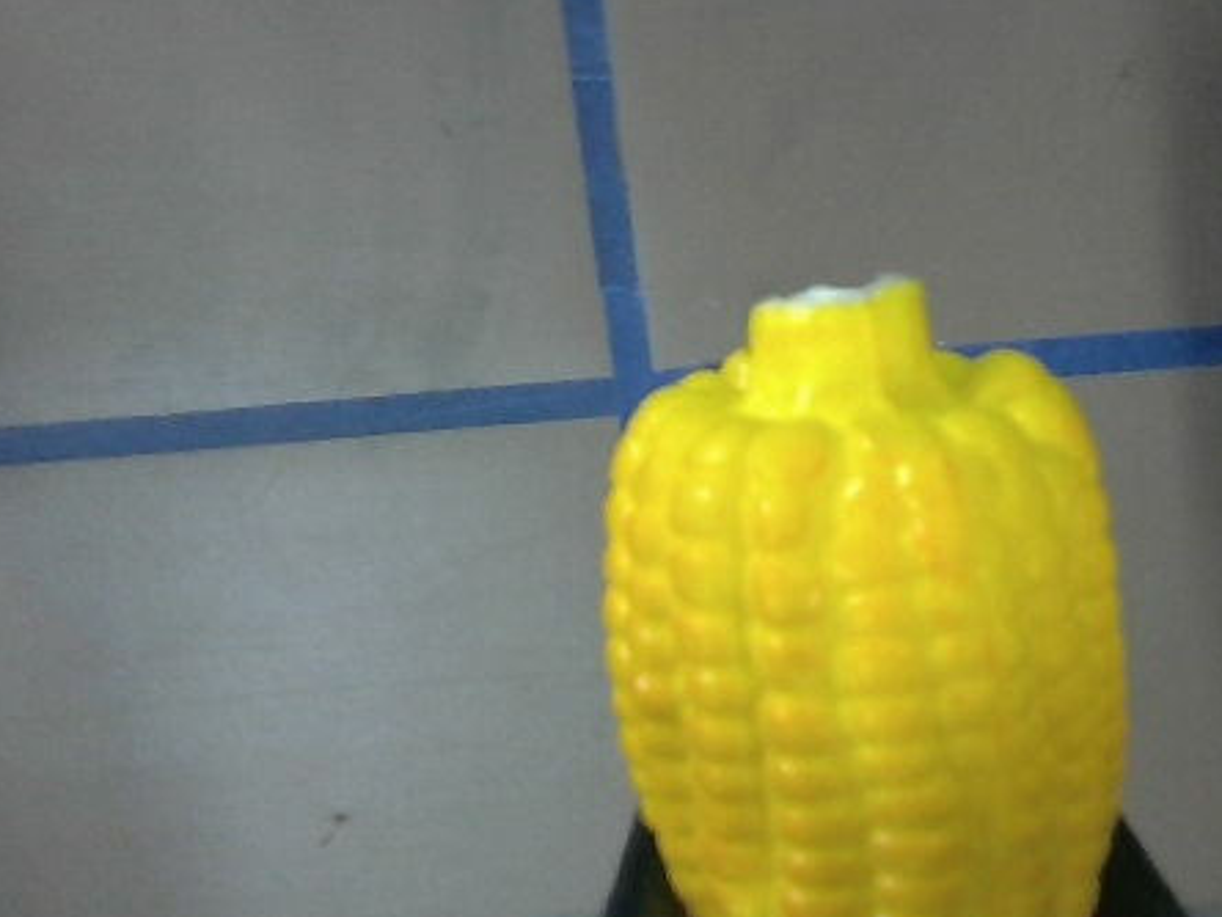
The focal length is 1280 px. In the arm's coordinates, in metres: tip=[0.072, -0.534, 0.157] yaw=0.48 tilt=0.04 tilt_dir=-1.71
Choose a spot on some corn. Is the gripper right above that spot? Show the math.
Corn: pixel (865, 654)
Going straight down, the gripper lands at: (845, 527)
Gap right in the picture: about -0.002 m
Gap up in the picture: about 0.043 m (as if seen from straight overhead; perspective puts the point's pixel below the landing spot)
Picture right, in the arm's axes = (cos(yaw), sin(yaw)) = (cos(0.48), sin(0.48)) = (0.887, 0.462)
Picture up, in the arm's axes = (-sin(yaw), cos(yaw)) = (-0.462, 0.887)
Move = gap right * picture right + gap up * picture up = -0.002 * (0.887, 0.462) + 0.043 * (-0.462, 0.887) = (-0.022, 0.037) m
New position = tip + move = (0.072, -0.534) + (-0.022, 0.037) = (0.050, -0.497) m
Length of the move = sqrt((-0.022)^2 + 0.037^2) = 0.043 m
Lined up (within 0.02 m)? 0.043 >= 0.02, so no
